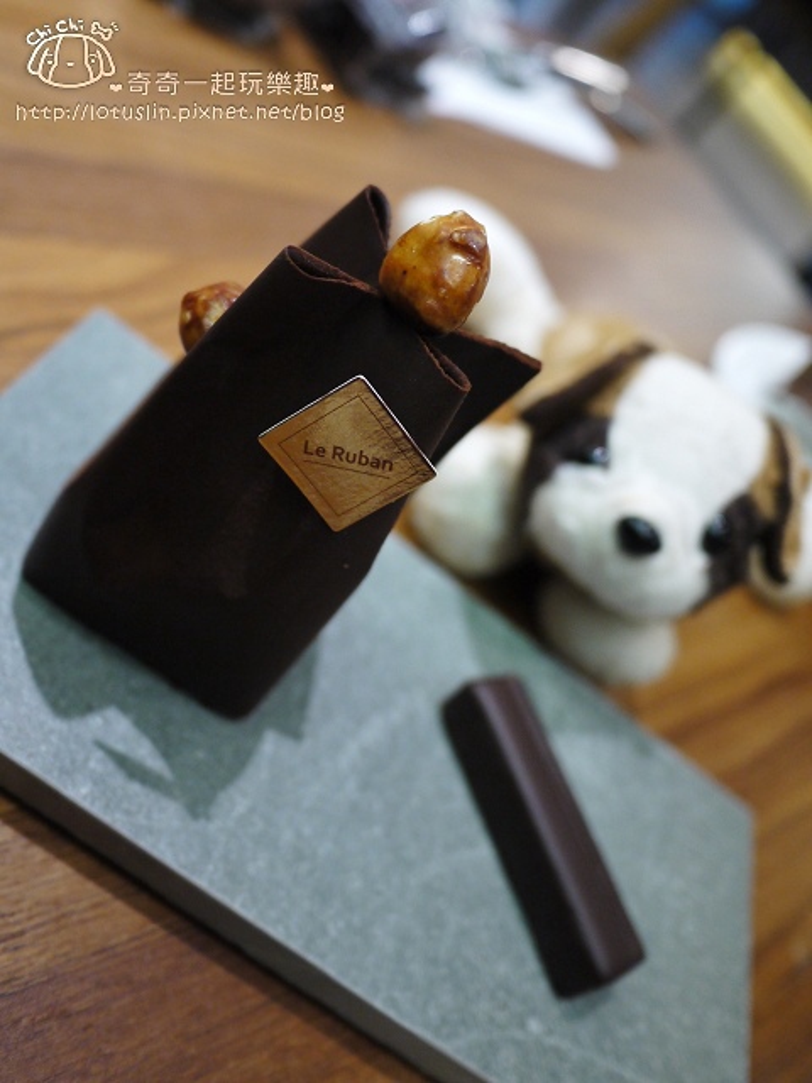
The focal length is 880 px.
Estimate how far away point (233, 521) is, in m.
0.138
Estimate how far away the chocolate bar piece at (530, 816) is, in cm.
20.6
